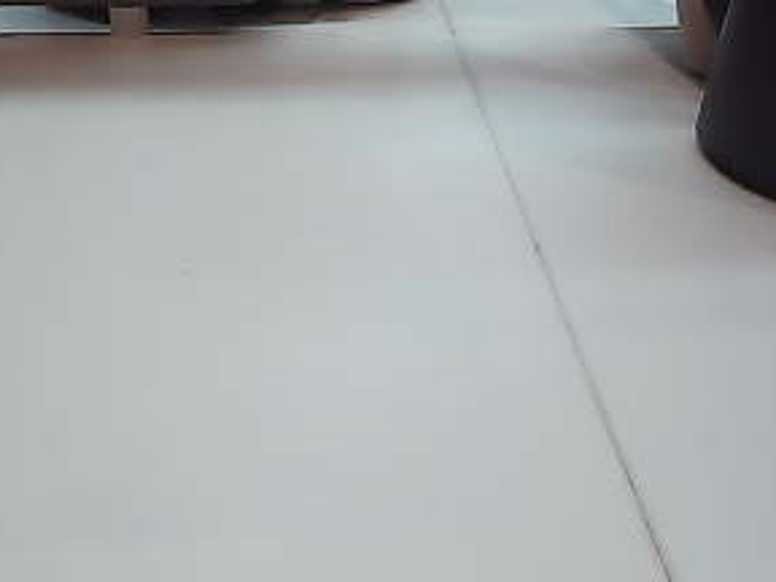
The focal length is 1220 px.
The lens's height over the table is 22.9 centimeters.
